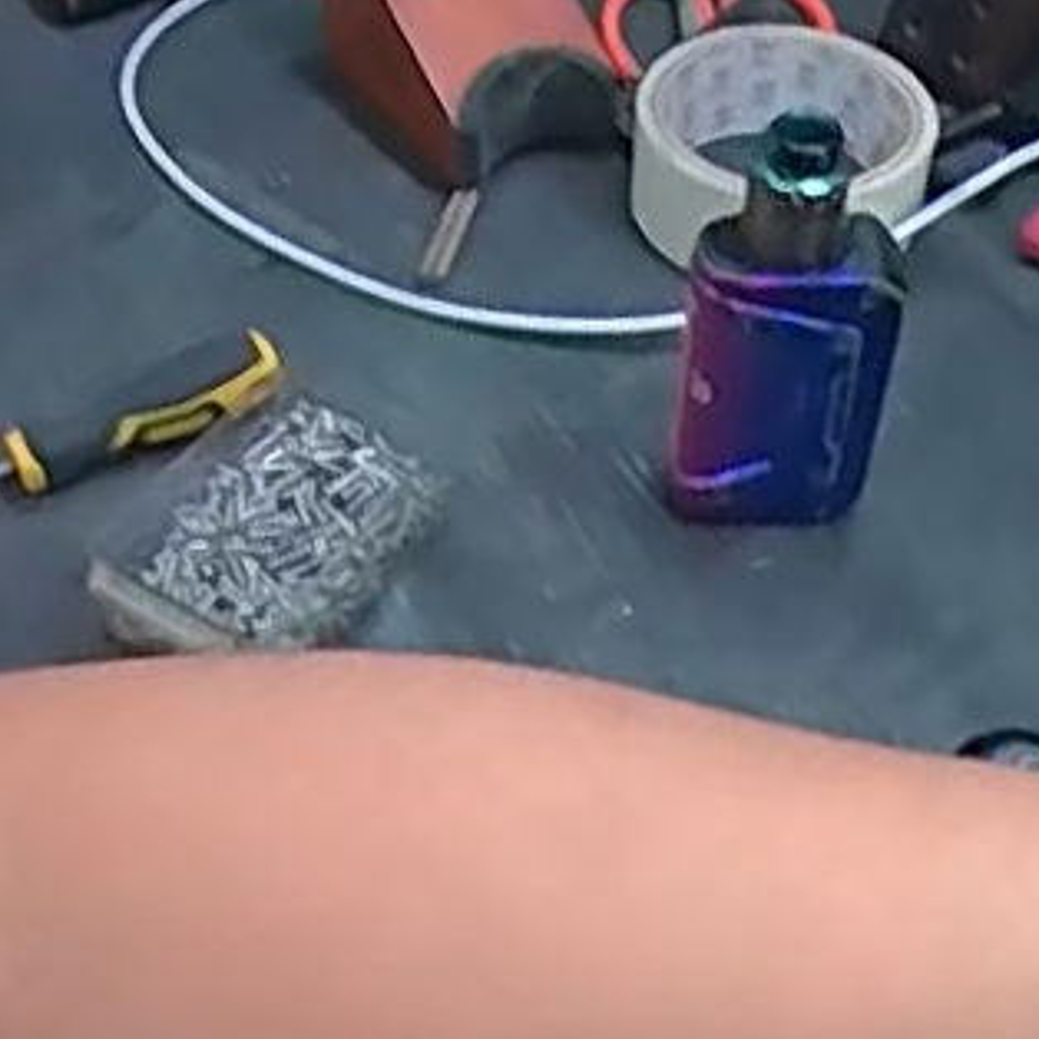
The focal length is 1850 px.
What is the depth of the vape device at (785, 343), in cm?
46.6
